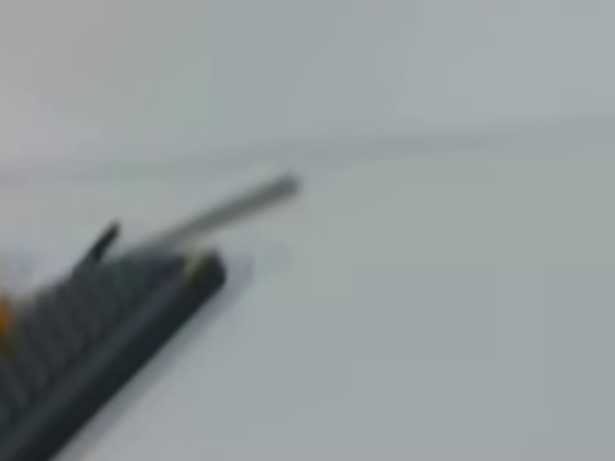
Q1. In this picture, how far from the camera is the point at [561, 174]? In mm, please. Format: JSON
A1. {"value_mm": 820}

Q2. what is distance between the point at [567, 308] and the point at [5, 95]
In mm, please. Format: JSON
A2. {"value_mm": 556}

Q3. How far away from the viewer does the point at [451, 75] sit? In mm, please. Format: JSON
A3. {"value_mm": 910}

